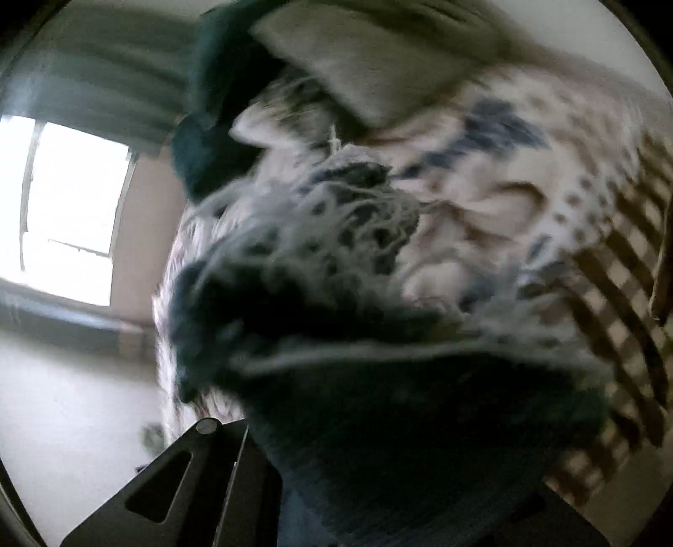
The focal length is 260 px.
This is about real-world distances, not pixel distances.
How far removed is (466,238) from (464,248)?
1.0 cm

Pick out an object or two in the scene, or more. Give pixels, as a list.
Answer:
- bright window (71, 211)
- olive cloth (379, 67)
- brown checked blanket (610, 261)
- pants (358, 261)

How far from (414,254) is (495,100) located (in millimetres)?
213

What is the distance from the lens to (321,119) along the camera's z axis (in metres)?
0.349

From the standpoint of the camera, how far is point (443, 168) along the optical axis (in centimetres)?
23.4

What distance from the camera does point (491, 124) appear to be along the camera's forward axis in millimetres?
196

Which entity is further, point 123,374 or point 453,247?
point 123,374

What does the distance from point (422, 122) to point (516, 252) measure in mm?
198

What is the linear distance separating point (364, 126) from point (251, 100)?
35.2 cm

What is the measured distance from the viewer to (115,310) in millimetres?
1671

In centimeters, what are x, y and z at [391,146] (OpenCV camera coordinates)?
(7.2, -17.7, 28.8)

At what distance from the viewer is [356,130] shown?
13.00 inches

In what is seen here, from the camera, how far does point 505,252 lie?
0.182 m

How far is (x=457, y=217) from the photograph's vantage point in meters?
0.218

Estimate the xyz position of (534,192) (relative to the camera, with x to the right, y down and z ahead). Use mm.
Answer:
(177, -81, 165)

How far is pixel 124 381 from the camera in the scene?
1845mm
